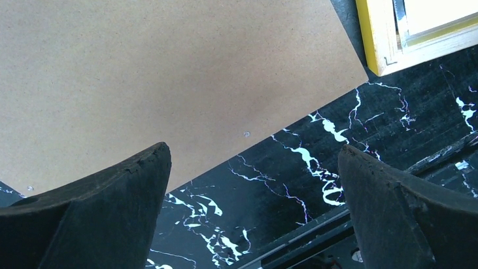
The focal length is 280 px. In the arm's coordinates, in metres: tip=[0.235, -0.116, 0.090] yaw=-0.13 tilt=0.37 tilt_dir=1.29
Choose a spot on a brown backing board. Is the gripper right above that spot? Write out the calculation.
Brown backing board: pixel (184, 51)
Where the gripper would land: (249, 91)
Error right in the image: about -0.043 m
Error up in the image: about 0.032 m
Image right, in the arm's axes = (cos(yaw), sin(yaw)) = (cos(-0.13), sin(-0.13)) = (0.992, -0.130)
Image up, in the arm's axes = (-sin(yaw), cos(yaw)) = (0.130, 0.992)
Move = error right * image right + error up * image up = -0.043 * (0.992, -0.130) + 0.032 * (0.130, 0.992) = (-0.038, 0.037) m
Target = tip + move = (0.235, -0.116) + (-0.038, 0.037) = (0.197, -0.079) m
Length of the move = sqrt((-0.038)^2 + 0.037^2) = 0.053 m
Lined up (within 0.02 m)? 0.053 >= 0.02, so no
